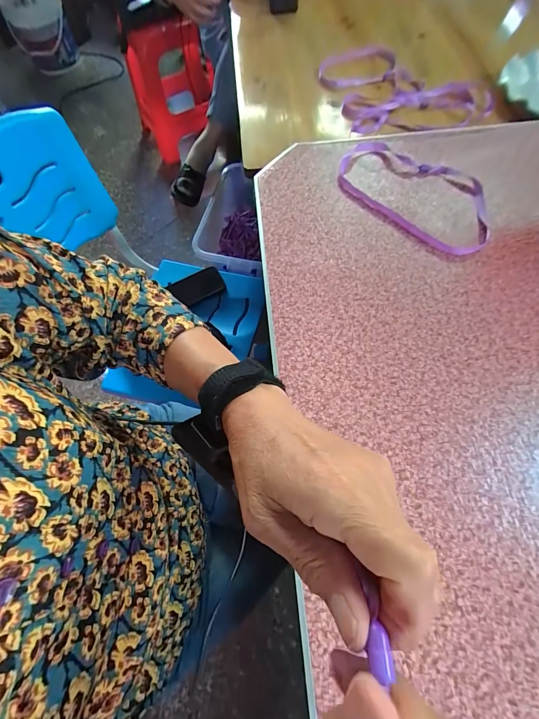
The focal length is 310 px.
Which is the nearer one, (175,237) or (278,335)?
(278,335)

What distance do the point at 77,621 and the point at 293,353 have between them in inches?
10.41

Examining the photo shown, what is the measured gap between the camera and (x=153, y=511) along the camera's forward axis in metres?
0.293

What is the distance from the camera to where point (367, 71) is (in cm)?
53.6

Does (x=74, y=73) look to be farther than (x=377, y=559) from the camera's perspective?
Yes

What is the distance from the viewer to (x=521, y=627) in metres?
0.239

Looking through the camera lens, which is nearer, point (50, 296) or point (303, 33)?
point (50, 296)

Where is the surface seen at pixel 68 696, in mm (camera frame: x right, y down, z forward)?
(-115, 193, 180)

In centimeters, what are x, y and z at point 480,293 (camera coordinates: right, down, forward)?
(23.7, -7.4, 35.3)

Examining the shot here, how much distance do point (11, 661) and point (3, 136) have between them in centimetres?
65.1

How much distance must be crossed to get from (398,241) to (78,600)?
449mm

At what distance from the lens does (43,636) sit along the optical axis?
16.8cm

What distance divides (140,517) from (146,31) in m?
1.843

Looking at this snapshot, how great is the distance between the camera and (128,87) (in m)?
1.723

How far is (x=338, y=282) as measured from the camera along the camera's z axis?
0.368 meters

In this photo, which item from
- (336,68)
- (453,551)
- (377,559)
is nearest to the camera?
(377,559)

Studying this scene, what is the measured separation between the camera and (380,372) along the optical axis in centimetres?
32.4

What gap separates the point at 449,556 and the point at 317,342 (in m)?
0.219

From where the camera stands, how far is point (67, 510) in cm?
19.3

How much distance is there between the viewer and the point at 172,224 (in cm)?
140.1

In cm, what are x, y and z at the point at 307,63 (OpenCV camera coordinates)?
(7.8, -61.5, 65.3)

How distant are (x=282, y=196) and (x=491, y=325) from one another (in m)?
0.304

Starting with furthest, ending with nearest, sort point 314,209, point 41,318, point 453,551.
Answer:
point 314,209, point 453,551, point 41,318
